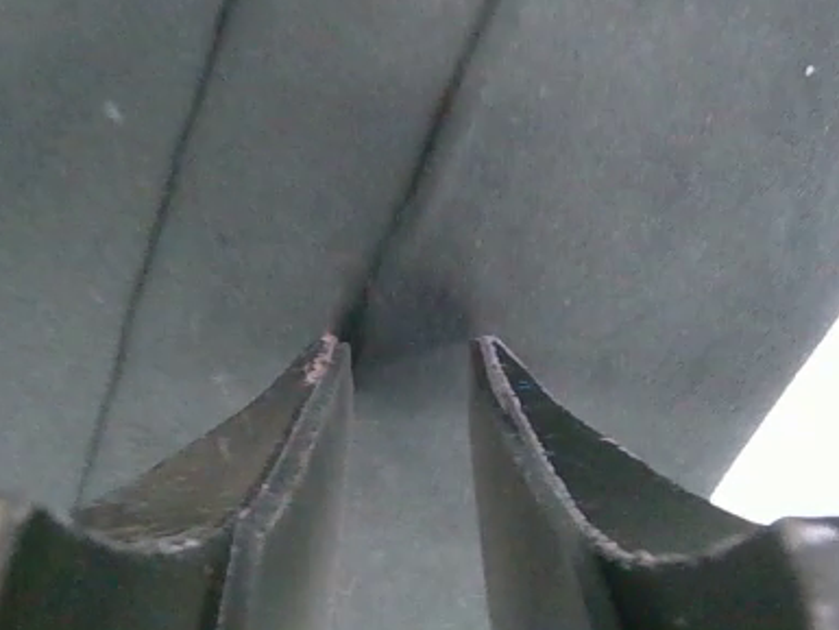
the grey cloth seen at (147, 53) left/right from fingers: 3.7 cm left.
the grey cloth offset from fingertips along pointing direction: 2.0 cm.
